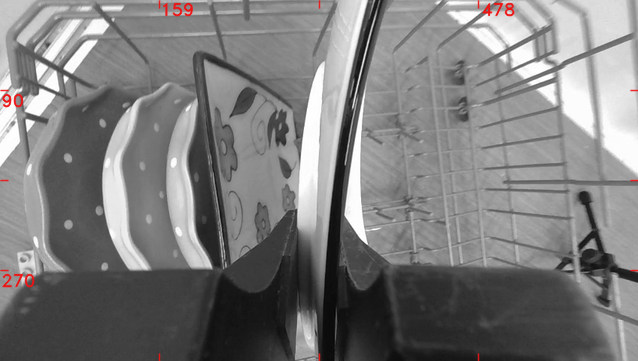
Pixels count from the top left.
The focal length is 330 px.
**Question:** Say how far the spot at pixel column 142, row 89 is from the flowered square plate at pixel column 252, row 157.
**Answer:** About 22.8 centimeters.

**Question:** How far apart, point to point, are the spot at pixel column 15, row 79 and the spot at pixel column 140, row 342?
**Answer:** About 31.4 centimeters.

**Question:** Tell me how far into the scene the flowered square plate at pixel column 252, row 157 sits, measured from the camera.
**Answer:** About 27.5 centimeters.

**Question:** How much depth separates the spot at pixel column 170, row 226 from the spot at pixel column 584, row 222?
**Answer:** About 25.3 centimeters.

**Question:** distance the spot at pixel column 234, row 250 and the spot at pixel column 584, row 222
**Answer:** About 57.9 centimeters.

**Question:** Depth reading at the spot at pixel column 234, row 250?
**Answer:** About 21.5 centimeters.

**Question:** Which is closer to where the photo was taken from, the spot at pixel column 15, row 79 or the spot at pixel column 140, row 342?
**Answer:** The spot at pixel column 140, row 342.

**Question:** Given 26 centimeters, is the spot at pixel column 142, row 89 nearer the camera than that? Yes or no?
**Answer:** No.

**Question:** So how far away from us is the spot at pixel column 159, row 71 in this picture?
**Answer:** About 40.6 centimeters.

